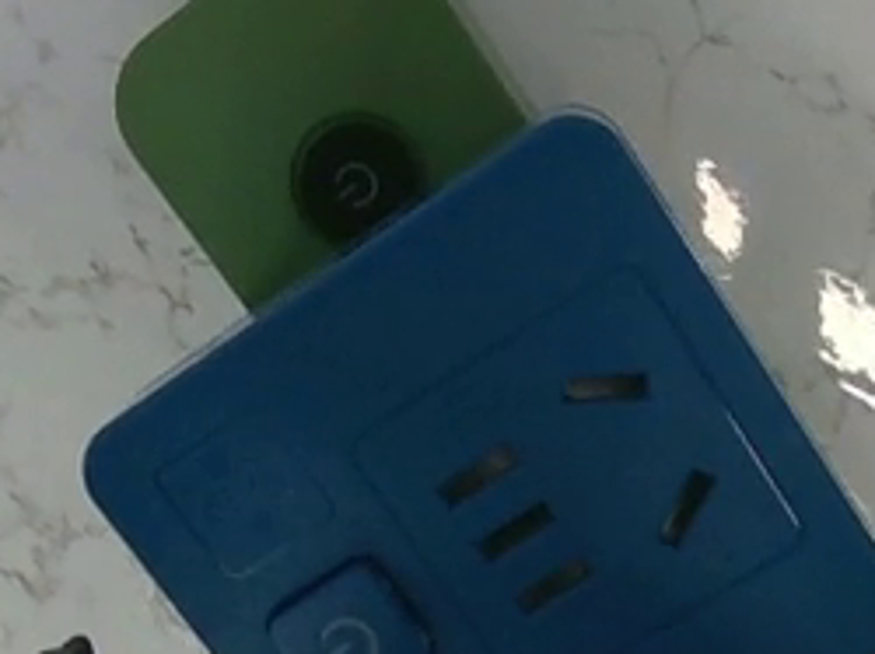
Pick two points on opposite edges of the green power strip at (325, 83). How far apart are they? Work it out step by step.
Real span ≈ 4.5 cm
Edge pixels: (163, 193), (447, 1)
Span in the image = √((447 − 163)² + (193 − 1)²) = 343 px
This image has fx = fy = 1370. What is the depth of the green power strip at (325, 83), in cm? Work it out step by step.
Distance from the camera = focal length × real span / span in the image = 1370 × 4.5 / 343 = 18.0 cm
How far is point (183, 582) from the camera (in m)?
0.131
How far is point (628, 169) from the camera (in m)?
0.119
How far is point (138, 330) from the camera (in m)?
0.216
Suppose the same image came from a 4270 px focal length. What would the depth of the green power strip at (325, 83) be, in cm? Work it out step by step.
Distance from the camera = focal length × real span / span in the image = 4270 × 4.5 / 343 = 56.0 cm
